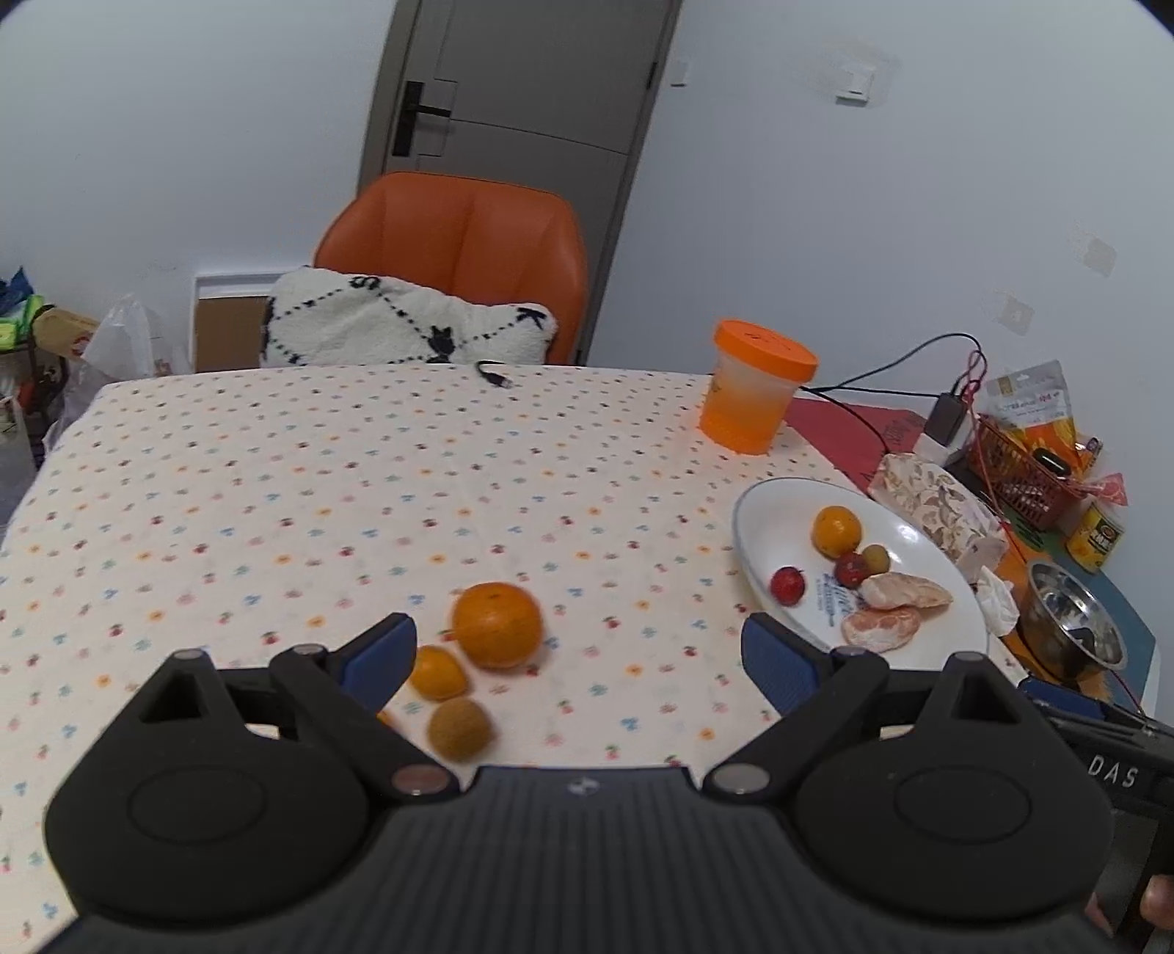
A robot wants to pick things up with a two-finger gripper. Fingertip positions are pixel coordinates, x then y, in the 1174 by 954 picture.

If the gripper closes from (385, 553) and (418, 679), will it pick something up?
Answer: No

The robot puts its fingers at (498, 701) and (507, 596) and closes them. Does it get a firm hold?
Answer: Yes

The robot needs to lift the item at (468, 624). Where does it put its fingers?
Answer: [[424, 629], [562, 655]]

